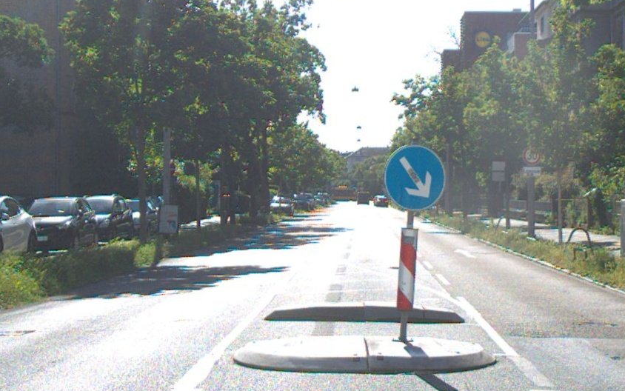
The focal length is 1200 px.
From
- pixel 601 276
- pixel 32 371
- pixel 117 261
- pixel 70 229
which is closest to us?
pixel 32 371

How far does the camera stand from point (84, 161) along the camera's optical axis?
6725 centimetres

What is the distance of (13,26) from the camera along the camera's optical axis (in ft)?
183

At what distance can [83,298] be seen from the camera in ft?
65.4

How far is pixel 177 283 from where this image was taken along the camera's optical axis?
22.5 metres

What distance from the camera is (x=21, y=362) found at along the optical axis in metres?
11.3

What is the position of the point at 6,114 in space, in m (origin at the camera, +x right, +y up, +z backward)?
(-13.92, 3.53, -54.73)

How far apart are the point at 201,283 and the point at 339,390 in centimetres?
1307

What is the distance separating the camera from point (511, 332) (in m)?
13.9

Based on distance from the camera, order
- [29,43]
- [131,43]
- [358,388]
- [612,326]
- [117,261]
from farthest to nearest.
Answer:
[29,43] → [131,43] → [117,261] → [612,326] → [358,388]

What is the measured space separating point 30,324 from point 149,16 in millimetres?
16615

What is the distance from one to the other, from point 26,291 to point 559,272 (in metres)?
11.8

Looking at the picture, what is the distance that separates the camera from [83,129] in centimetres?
7049

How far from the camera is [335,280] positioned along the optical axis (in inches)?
879

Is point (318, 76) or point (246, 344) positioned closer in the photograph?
point (246, 344)

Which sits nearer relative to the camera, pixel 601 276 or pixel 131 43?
pixel 601 276

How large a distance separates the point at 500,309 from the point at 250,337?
203 inches

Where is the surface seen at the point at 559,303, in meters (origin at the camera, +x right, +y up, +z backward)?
(3.78, -1.57, -18.25)

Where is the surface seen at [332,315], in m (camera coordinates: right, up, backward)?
(0.26, -1.45, -15.05)

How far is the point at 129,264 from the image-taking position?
28.0 m

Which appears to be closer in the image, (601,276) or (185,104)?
(601,276)

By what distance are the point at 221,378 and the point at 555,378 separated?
2858 millimetres

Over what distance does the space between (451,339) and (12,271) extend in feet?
36.0
